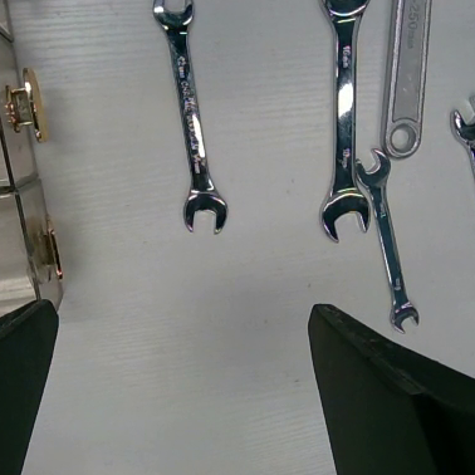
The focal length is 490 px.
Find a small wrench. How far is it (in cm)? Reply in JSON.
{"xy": [401, 128], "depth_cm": 32.4}
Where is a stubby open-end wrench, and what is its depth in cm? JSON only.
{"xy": [202, 197], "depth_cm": 31.9}
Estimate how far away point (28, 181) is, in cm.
27.1
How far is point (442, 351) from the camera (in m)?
0.370
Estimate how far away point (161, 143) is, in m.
0.308
